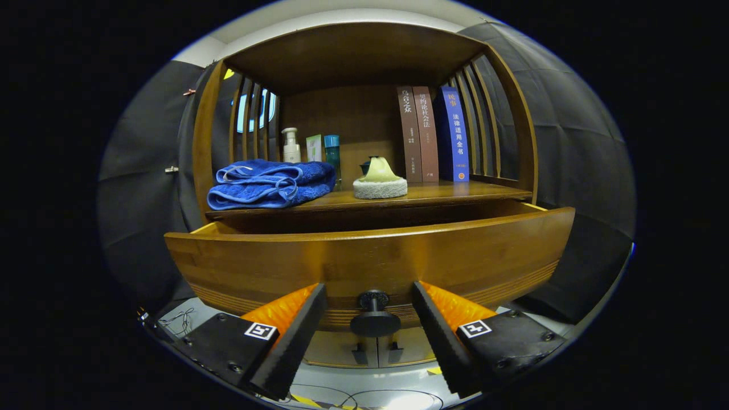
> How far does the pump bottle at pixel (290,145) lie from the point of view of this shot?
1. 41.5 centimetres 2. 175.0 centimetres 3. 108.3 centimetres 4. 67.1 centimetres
1
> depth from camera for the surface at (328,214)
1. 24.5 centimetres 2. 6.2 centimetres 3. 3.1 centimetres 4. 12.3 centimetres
1
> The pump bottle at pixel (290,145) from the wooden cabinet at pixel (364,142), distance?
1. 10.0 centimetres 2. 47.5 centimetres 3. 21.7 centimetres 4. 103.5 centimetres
3
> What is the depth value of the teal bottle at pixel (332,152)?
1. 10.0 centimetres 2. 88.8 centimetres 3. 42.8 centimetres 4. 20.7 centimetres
3
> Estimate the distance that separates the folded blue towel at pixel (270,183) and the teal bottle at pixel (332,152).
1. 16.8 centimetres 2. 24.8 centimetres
2
